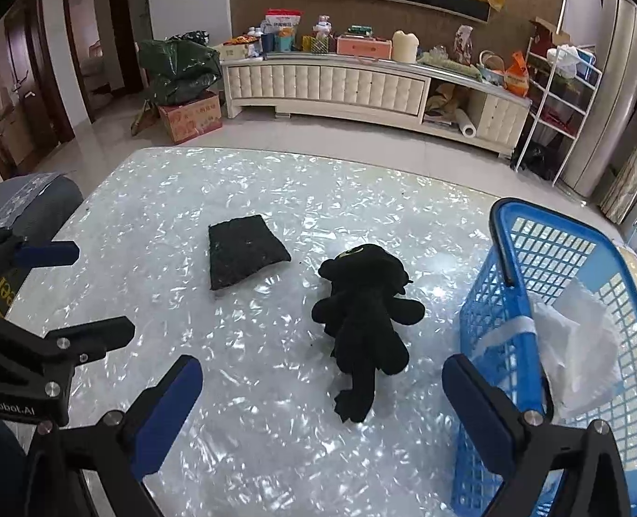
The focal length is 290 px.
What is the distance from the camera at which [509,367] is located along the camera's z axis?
0.393 ft

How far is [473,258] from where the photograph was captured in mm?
311

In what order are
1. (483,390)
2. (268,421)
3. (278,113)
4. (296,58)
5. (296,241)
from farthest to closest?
(278,113), (296,58), (296,241), (268,421), (483,390)

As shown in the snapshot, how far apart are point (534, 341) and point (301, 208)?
298 millimetres

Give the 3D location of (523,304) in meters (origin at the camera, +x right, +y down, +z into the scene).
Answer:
(0.108, 0.023, 0.121)

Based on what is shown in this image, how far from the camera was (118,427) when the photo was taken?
0.179ft

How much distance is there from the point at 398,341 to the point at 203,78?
1.569 meters

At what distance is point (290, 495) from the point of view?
158 millimetres

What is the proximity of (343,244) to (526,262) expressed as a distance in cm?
19.6

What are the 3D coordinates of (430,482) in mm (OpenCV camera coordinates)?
(88, 174, 160)

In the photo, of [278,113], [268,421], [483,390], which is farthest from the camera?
[278,113]

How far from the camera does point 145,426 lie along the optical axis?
0.193ft

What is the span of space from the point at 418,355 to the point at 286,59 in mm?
1486

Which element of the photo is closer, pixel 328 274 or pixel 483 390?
pixel 483 390

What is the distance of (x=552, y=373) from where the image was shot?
14.0 centimetres

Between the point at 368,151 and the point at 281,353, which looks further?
the point at 368,151

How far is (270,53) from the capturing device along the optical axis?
1202 millimetres

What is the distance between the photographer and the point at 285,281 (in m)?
0.284

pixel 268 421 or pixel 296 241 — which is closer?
pixel 268 421

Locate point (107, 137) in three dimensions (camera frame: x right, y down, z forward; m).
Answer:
(-1.600, -0.943, 1.592)

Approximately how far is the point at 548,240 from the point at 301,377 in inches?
9.74

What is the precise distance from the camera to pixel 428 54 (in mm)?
1089

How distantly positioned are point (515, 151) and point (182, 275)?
67.94 inches
